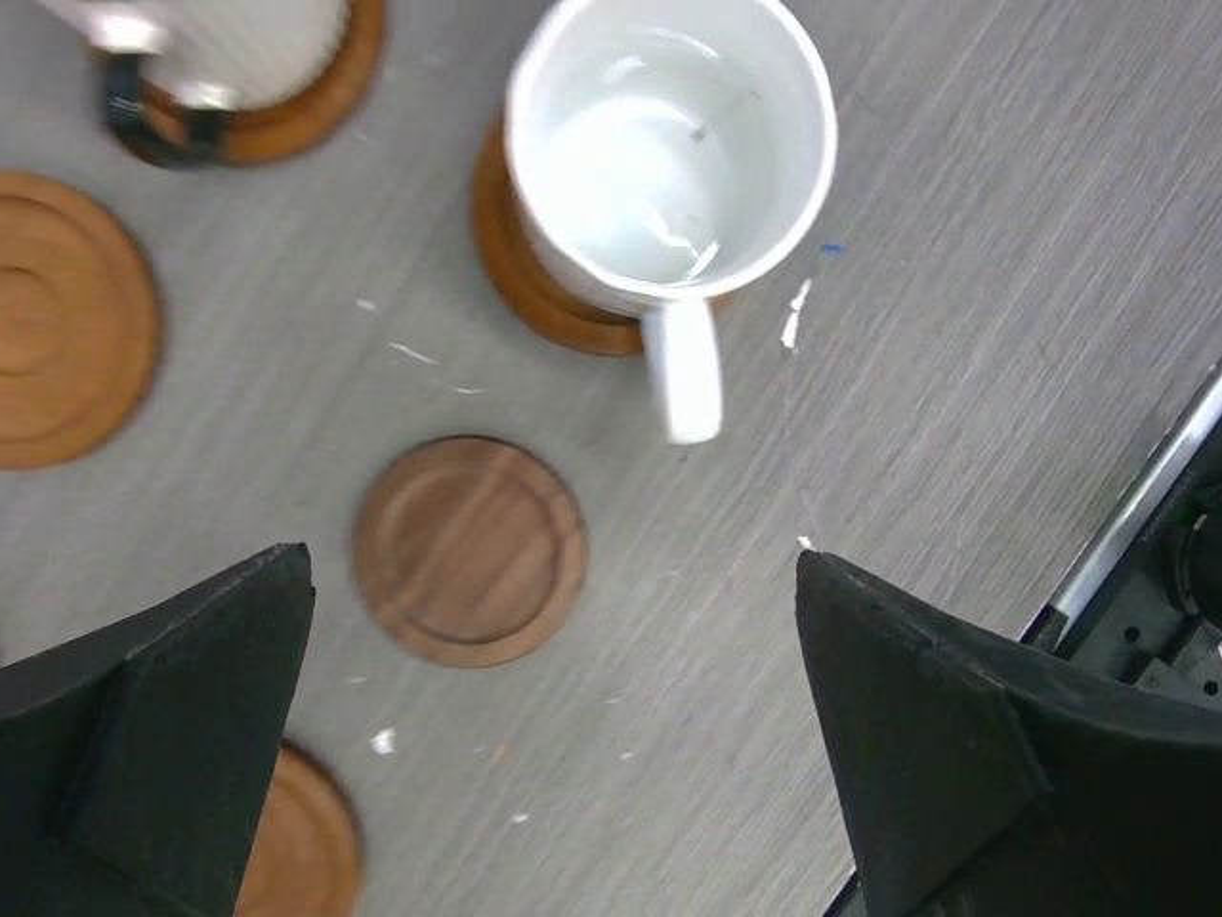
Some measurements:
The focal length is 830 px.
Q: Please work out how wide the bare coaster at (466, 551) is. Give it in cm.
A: 9.0
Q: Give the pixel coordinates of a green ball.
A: not in frame
